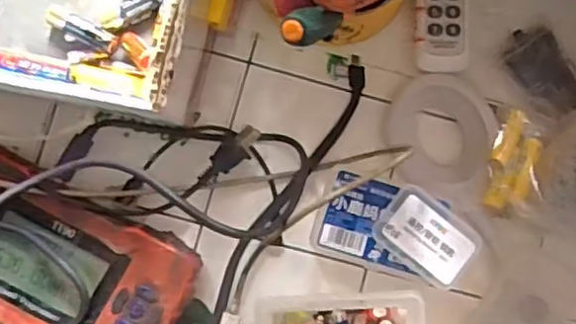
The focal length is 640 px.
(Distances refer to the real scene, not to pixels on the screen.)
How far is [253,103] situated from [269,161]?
4.3 centimetres

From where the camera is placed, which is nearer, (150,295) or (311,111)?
(150,295)

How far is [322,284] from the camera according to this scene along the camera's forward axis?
0.446 metres

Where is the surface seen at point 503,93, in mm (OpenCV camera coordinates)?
(154, -49, 447)

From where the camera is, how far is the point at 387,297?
0.367 meters

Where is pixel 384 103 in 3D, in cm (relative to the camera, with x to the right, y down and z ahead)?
(6.9, -4.2, 45.4)

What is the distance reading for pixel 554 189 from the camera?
400 millimetres

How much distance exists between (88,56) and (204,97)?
0.260 ft

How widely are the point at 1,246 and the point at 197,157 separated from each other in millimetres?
132

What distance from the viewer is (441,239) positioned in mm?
399

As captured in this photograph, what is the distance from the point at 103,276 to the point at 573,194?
29.9 cm

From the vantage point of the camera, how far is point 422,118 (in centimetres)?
45.7

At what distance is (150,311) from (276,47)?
0.198 m

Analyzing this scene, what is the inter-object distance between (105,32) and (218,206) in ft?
0.452

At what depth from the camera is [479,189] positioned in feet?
1.437

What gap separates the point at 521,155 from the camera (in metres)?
0.432

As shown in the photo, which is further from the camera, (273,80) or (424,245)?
(273,80)

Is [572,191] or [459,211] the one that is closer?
[572,191]

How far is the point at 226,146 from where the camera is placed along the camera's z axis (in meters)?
0.441

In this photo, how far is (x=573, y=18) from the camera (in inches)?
17.47

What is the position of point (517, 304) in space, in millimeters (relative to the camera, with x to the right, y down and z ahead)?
(156, 97, 423)
